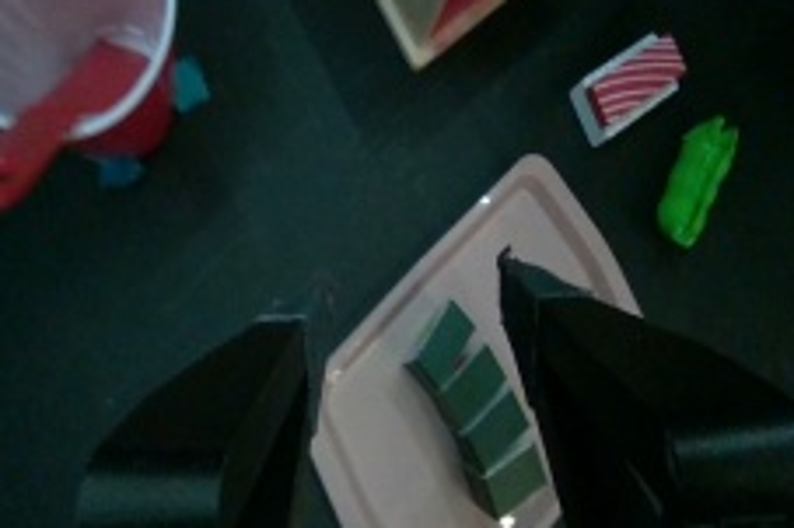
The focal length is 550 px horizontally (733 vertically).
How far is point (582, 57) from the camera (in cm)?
43.2
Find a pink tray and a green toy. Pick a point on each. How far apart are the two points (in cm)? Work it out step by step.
Pink tray: pixel (383, 473), depth ≈ 34.3 cm
Green toy: pixel (697, 183), depth ≈ 40.4 cm
Difference in the image plane ≈ 27.1 cm
Depth difference = 40.4 - 34.3 = 6.1 cm
Straight-line distance = √(difference in the image plane² + depth difference²) = √(27.1² + 6.1²) = 27.8 cm
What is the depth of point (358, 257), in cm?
36.5
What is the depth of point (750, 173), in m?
0.45
